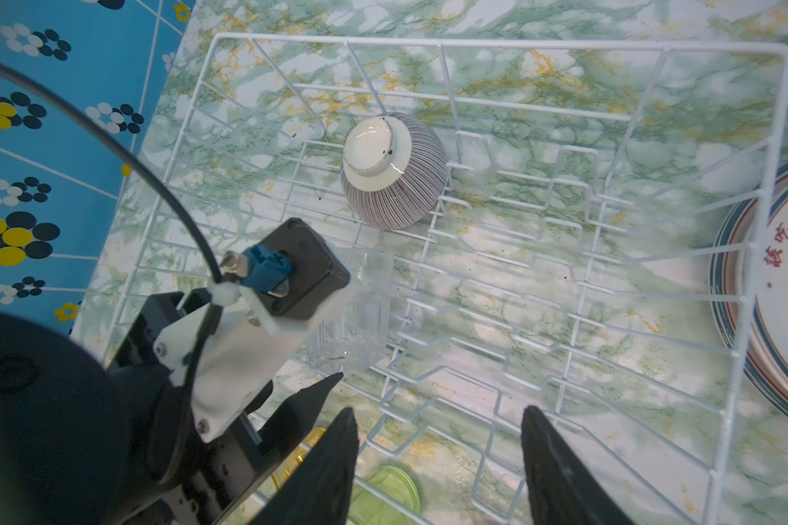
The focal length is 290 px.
Query: how far ahead of the gripper tips is the dish rack at (494, 43) along its axis
(in centimeters) Round it. Number only.
Result: 18
Query: how far ahead of the gripper tips is the striped bowl at (398, 186) along its axis
(in centimeters) Round it. Number only.
Result: 20
Query: Left or right of the claw is the striped bowl at (398, 186)?
Result: left
Query: In the wrist camera image, does the gripper need to move up or down to point straight at the dish rack at (494, 43)?
Result: up
Query: Tell me the sideways distance I'd have to cover to line up with the dish rack at (494, 43). (in centimeters) Round it. Number only. Positive means right.
Result: +4
